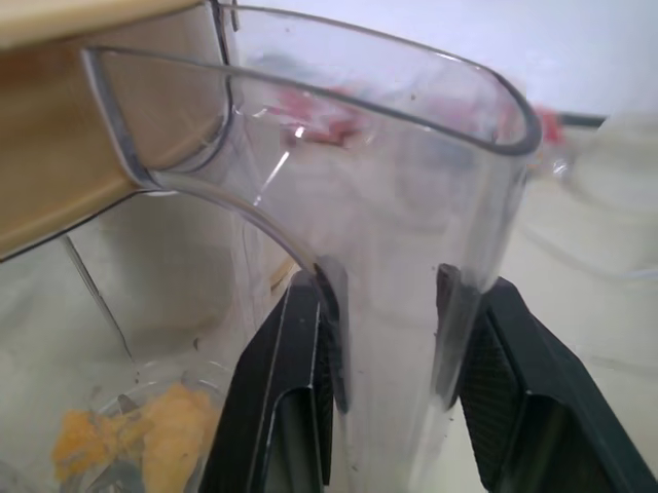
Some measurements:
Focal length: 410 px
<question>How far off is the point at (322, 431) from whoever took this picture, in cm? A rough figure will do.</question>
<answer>7 centimeters or so.</answer>
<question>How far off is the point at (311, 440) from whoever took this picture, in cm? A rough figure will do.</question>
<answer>It's 6 centimeters away.</answer>
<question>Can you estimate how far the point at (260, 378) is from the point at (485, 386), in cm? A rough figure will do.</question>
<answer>Best guess: 4 centimeters.</answer>
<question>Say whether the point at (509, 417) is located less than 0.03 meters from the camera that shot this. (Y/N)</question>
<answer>N</answer>
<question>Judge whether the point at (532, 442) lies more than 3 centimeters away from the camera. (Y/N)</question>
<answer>Y</answer>
